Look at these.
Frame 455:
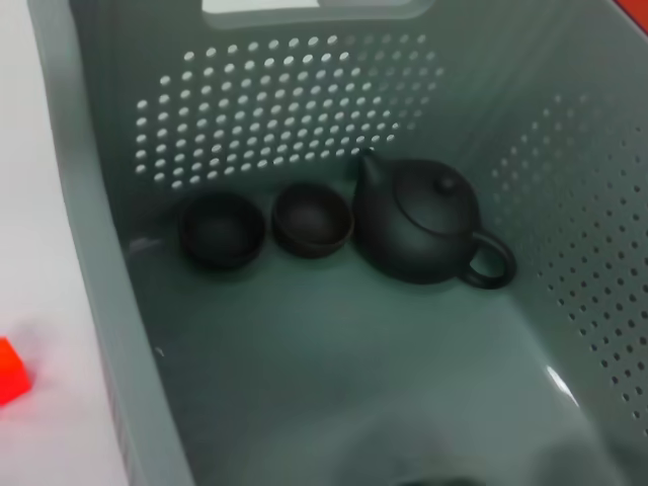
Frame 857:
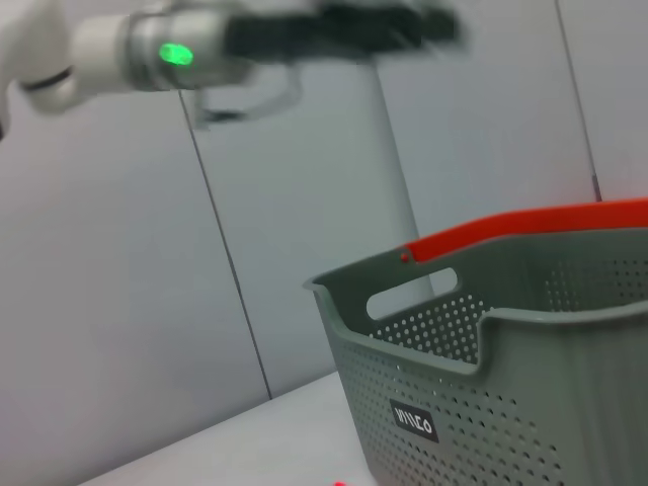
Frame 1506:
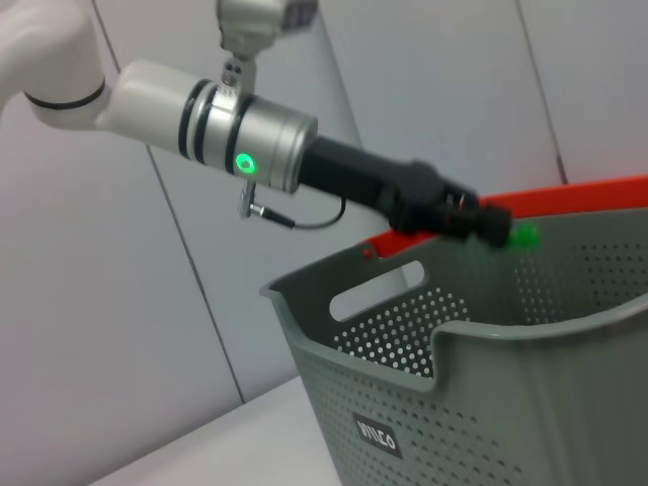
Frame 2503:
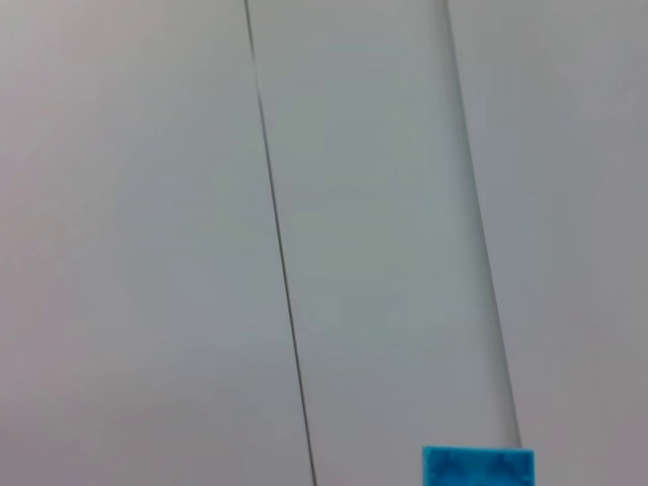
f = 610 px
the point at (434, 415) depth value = 33.7 inches
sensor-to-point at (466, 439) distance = 33.8 inches
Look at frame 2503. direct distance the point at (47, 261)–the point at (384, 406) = 18.7 inches
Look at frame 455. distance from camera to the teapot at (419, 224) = 13.4 inches
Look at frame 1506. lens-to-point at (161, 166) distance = 32.2 inches
